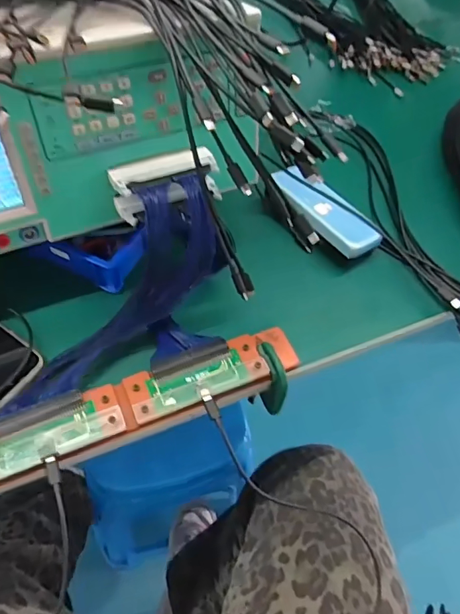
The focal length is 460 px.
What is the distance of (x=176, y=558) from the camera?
2.641ft

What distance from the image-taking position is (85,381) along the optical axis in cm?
46.4

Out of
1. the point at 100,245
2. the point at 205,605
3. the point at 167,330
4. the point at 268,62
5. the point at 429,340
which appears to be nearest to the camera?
the point at 268,62

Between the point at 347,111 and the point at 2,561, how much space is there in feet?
2.868

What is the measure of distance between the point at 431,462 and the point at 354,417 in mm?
206

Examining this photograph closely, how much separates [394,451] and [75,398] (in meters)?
0.998

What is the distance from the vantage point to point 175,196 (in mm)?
416

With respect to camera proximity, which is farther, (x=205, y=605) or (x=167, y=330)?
(x=205, y=605)

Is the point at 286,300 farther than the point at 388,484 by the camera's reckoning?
No

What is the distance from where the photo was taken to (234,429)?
73.6 cm

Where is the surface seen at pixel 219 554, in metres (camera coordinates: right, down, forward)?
(-0.018, 0.391, 0.734)

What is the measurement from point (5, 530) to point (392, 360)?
35.39 inches

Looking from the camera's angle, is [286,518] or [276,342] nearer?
[276,342]

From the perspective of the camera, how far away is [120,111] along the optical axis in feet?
1.314

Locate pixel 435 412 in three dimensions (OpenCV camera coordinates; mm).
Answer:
(492, 252, 1124)

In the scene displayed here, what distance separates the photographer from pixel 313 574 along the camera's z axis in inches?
20.18

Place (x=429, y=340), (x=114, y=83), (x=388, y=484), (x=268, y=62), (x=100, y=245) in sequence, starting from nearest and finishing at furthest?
(x=268, y=62) → (x=114, y=83) → (x=100, y=245) → (x=429, y=340) → (x=388, y=484)

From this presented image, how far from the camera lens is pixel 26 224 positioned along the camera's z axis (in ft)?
1.402

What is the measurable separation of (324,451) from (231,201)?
367 mm

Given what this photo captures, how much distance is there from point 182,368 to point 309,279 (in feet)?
0.723

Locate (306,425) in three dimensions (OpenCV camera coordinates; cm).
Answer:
(21.3, 33.2, 130.0)

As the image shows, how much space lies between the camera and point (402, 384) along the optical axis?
3.774ft

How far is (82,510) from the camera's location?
0.849m
